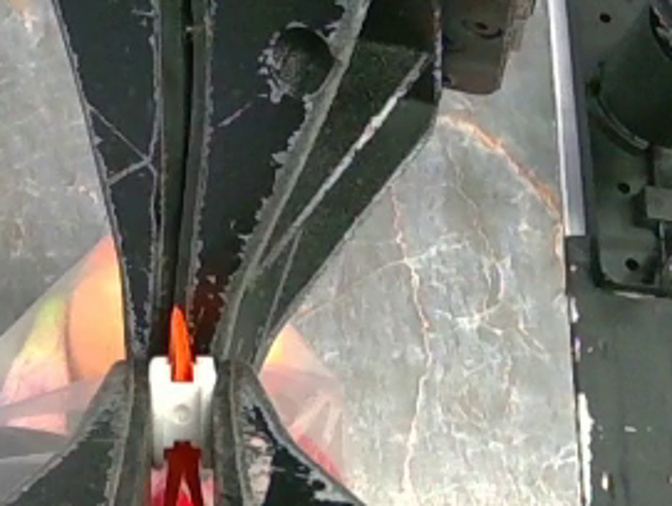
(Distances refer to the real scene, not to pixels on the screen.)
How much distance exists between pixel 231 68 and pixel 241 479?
1.97 inches

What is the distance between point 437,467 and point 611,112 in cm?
19.3

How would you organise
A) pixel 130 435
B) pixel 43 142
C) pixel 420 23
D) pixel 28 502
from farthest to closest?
pixel 43 142
pixel 420 23
pixel 130 435
pixel 28 502

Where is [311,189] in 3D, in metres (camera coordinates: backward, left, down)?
(-0.151, 0.004, -0.010)

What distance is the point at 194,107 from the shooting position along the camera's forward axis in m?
0.127

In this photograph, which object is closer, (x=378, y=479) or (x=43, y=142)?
(x=378, y=479)

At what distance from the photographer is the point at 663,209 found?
468mm

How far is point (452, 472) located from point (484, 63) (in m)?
0.276

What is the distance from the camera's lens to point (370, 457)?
0.407m

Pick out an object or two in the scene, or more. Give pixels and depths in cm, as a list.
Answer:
- white slider (177, 395): 13.1 cm

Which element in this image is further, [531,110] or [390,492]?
[531,110]

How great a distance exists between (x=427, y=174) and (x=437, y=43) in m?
0.324

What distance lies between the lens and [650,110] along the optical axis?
1.523ft

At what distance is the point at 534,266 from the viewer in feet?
1.513

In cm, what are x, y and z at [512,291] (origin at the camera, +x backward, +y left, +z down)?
(-45.4, -7.8, 1.7)

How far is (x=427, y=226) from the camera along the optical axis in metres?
0.460

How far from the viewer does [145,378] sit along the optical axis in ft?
0.430

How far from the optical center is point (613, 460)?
0.428 m
